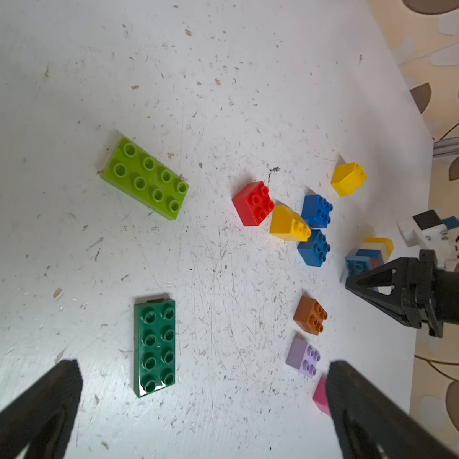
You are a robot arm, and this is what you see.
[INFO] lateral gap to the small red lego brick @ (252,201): Right 1.8 inches
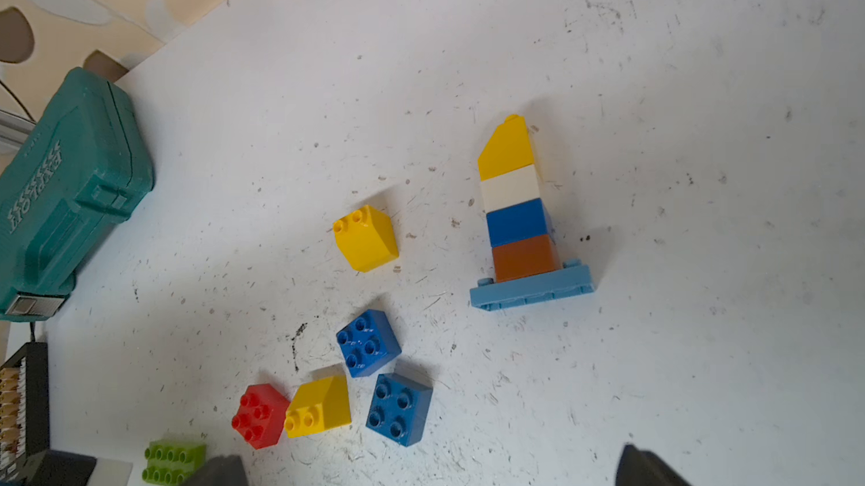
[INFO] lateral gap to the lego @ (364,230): Left 1.7 inches
